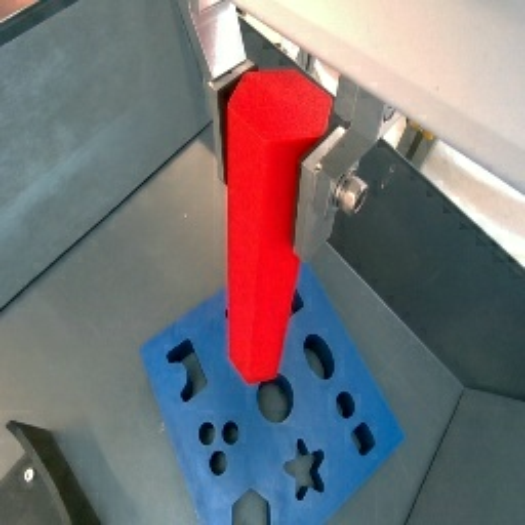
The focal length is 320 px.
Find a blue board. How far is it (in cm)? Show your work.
Pixel: (304, 439)
Edges: (173, 443), (368, 372)
Apparent size = √((368 − 173)² + (443 − 372)²) = 208 px
True size ≈ 23.5 cm
Distance from the camera = focal length × true size ÷ apparent size = 320 × 23.5 ÷ 208 = 36.2 cm
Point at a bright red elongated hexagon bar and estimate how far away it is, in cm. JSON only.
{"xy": [273, 119], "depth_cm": 11.8}
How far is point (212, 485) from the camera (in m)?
0.338
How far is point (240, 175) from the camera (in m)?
0.131
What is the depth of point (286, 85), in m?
0.127
